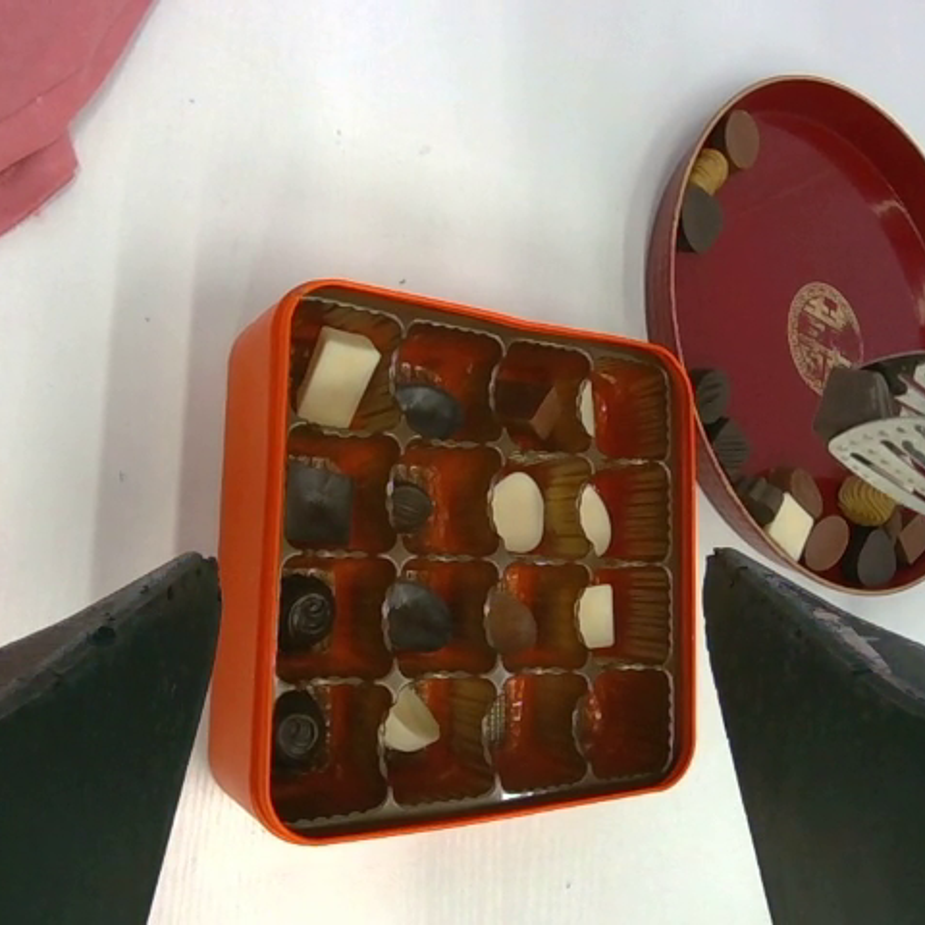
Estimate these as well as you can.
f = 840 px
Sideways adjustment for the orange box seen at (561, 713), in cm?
right by 3.9 cm
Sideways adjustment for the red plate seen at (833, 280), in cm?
right by 22.6 cm
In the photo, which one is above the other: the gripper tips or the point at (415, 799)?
the gripper tips
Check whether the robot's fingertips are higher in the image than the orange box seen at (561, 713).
yes
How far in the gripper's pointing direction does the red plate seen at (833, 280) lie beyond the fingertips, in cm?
32.7 cm
